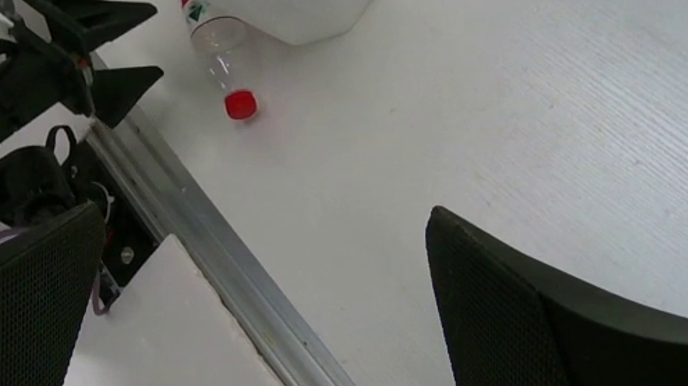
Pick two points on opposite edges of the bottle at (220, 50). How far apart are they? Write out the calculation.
Real size ≈ 6.5 cm
Opposite edges: (199, 61), (251, 35)
Size in the image = √((251 − 199)² + (61 − 35)²) = 58 px
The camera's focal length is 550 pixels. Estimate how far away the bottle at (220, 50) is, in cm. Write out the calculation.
Distance from the camera = focal length × real size ÷ size in the image = 550 × 6.5 ÷ 58 = 61.6 cm
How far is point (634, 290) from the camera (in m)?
0.40
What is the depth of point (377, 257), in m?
0.50
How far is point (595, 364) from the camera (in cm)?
6.9
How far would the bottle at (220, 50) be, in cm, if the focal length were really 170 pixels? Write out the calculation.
Distance from the camera = focal length × real size ÷ size in the image = 170 × 6.5 ÷ 58 = 19.1 cm
